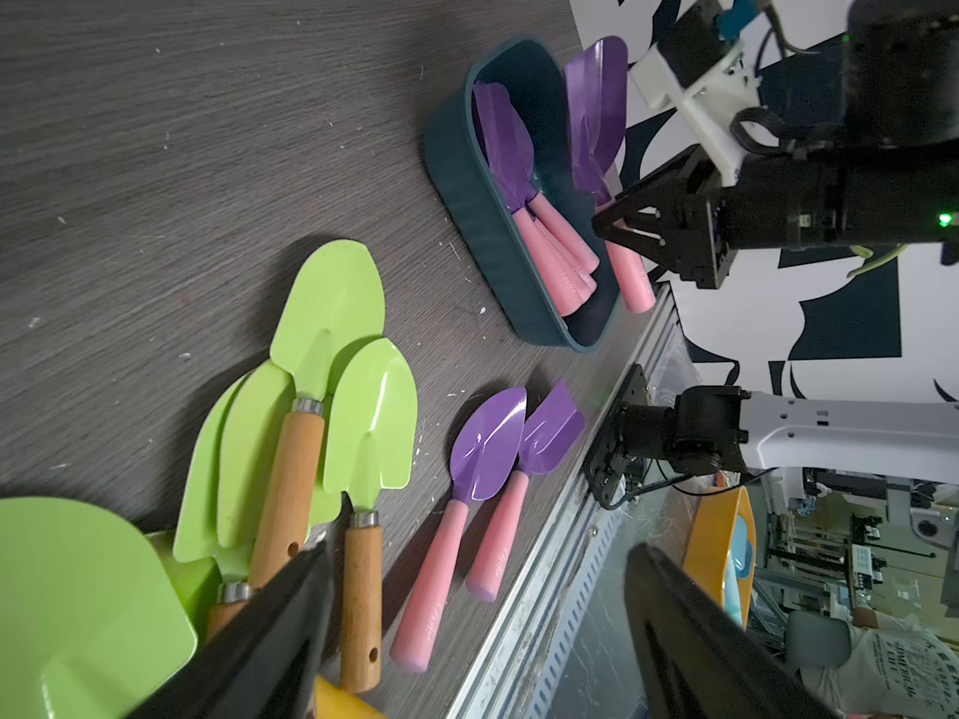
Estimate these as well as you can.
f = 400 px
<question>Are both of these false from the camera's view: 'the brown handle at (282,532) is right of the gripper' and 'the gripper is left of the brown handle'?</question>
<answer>yes</answer>
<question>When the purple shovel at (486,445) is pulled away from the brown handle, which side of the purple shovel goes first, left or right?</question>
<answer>right</answer>
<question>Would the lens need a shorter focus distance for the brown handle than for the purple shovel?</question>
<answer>yes</answer>
